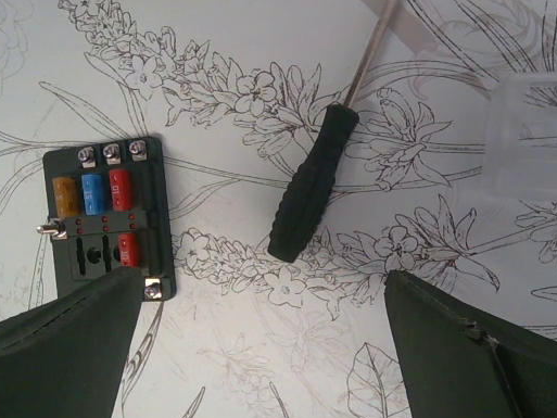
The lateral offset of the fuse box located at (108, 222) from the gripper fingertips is 74mm left.
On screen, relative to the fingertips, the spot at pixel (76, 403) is lower.
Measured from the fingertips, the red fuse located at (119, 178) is 89mm away.
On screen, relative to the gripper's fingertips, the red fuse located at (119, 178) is higher.
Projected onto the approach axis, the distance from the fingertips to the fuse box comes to 54mm.
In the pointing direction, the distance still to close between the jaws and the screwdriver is 49mm.
